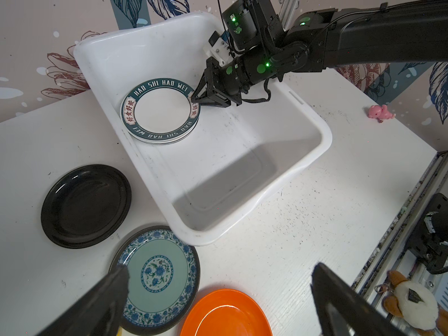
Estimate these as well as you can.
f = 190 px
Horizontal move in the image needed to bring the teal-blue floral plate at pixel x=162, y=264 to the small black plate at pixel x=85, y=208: left.
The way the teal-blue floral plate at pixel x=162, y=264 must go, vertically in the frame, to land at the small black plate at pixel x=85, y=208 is up.
